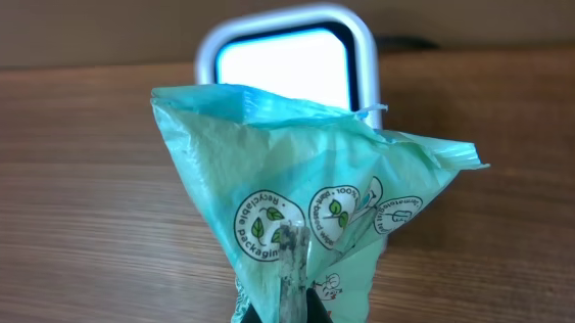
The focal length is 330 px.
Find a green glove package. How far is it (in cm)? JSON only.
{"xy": [283, 159], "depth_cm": 8.4}
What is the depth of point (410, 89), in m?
0.234
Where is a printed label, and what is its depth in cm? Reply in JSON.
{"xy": [265, 209], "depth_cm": 7.9}
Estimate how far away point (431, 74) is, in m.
0.234
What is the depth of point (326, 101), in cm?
16.1
